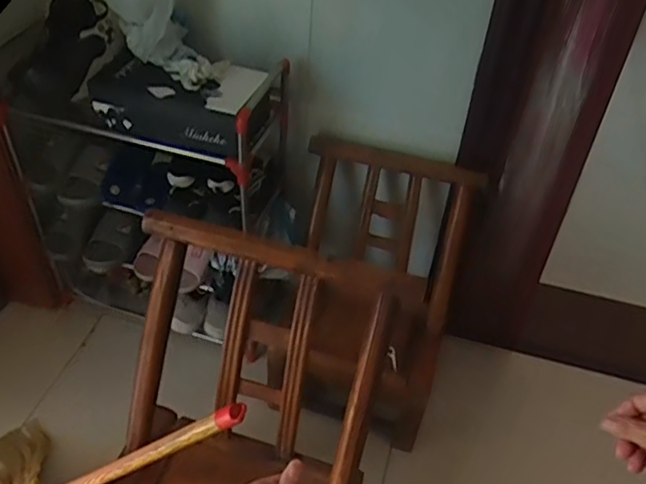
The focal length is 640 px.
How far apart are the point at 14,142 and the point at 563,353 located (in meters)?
1.487

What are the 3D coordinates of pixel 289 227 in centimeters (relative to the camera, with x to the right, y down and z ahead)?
(-7.8, -3.3, 151.0)

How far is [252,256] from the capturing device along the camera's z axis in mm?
970

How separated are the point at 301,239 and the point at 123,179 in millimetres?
447

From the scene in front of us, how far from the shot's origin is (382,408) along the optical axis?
4.726ft

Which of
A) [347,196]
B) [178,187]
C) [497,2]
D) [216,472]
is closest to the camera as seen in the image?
[216,472]

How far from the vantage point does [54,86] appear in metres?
1.312

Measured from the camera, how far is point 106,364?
61.44 inches

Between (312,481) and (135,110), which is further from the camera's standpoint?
(135,110)

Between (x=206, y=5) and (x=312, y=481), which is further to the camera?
(x=206, y=5)

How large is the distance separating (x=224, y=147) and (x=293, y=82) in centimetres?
27.1

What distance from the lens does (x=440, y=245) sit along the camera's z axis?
1.583 metres

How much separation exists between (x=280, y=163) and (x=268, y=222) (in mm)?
151

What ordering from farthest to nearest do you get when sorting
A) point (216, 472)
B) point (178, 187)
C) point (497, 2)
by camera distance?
1. point (178, 187)
2. point (497, 2)
3. point (216, 472)

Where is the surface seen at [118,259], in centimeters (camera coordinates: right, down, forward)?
(-54.1, 4.6, 169.9)

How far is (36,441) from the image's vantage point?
4.957 feet

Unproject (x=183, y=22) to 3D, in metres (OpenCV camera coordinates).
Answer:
(-0.299, -0.468, 1.374)

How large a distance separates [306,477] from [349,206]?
0.691 metres

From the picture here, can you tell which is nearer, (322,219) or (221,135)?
(221,135)

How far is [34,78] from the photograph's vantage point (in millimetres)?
1300

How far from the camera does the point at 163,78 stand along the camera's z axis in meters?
1.278

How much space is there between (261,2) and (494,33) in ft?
1.595

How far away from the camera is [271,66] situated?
1.443 m
